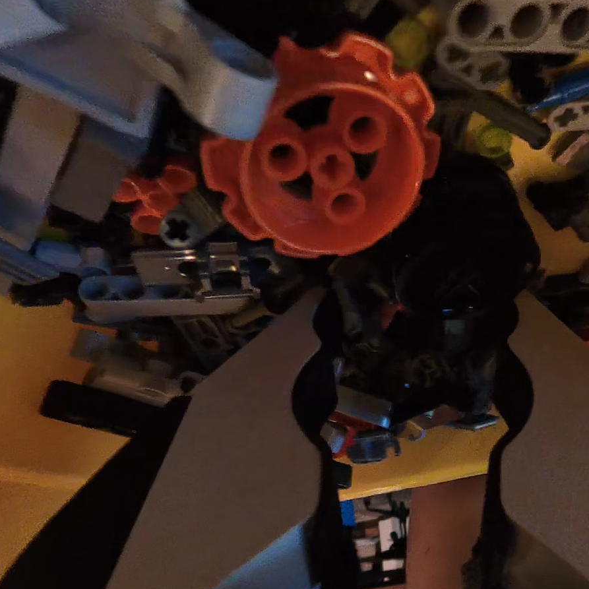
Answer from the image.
> Is the spot at [66, 307] set back farther from the camera than the spot at [308, 307]? Reply YES or NO.
YES
> Camera distance of the spot at [207, 386]?
Maybe 4 inches.
> Which is nearer to the camera, would you say: the spot at [514, 386] or the spot at [542, 246]?
The spot at [514, 386].
> Which is further off, the spot at [282, 281] or the spot at [432, 103]?
It's the spot at [282, 281].
> How long would a straight line from the spot at [514, 386] to the spot at [66, 307] be?
They're about 5 inches apart.
> Next, the distance between the spot at [282, 281] and the spot at [542, 246].
Around 3 inches.
